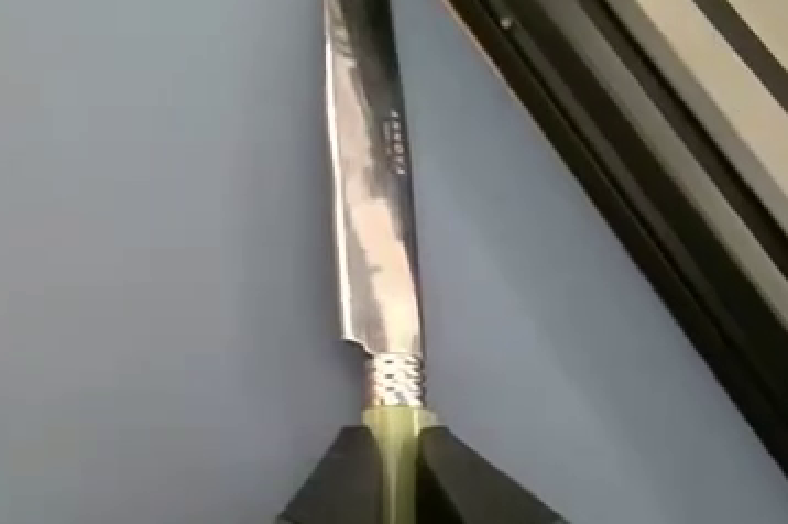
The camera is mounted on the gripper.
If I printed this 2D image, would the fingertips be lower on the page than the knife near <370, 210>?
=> yes
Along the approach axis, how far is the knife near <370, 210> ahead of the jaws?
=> around 2.2 centimeters
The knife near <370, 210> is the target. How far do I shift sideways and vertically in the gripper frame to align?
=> left: 0.2 centimeters / up: 3.7 centimeters
